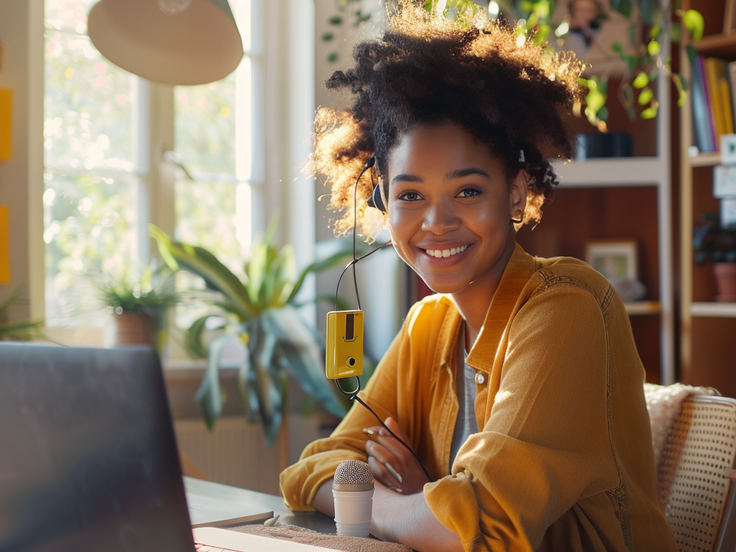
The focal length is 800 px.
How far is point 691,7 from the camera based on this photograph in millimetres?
2588

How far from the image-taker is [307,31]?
327 centimetres

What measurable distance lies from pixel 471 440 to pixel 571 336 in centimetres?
19

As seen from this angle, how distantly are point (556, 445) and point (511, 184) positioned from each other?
0.51 meters

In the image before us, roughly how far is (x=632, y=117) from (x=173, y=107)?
1800 millimetres

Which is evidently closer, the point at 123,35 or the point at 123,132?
the point at 123,35

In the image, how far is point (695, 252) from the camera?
8.52ft

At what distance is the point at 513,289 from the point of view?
1243 mm

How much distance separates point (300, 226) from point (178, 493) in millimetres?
2827

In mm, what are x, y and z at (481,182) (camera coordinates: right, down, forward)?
(177, -145, 1230)

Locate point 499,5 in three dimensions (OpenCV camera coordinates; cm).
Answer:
(36, -74, 216)

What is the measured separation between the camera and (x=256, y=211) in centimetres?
342

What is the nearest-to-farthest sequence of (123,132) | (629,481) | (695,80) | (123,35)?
(629,481) → (123,35) → (695,80) → (123,132)

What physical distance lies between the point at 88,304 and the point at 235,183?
786mm

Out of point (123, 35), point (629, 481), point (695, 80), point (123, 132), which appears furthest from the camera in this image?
point (123, 132)

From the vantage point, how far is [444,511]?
0.91 meters

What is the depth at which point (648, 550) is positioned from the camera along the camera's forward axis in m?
1.07

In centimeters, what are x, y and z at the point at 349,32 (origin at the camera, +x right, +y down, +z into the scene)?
(-7, -97, 320)

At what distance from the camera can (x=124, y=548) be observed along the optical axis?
59 centimetres

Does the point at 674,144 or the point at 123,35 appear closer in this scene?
the point at 123,35

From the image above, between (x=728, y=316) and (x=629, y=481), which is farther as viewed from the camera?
(x=728, y=316)

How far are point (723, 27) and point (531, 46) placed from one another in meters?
1.64

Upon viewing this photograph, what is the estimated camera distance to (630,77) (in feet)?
8.93
